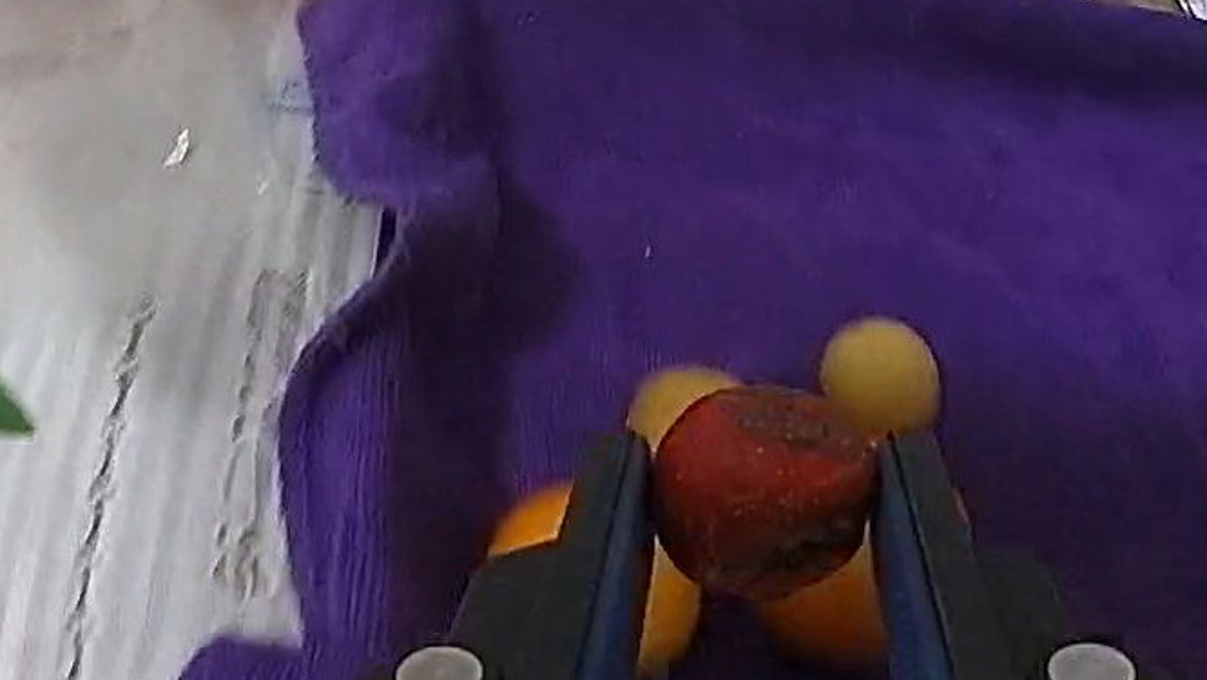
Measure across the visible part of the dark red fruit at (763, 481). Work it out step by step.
Real size ≈ 2.3 cm
Endpoints: (763, 387), (763, 599)
Apparent size = 599 − 387 = 212 px
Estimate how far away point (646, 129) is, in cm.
26.4
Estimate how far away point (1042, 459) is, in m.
0.228
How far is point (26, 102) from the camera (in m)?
0.229
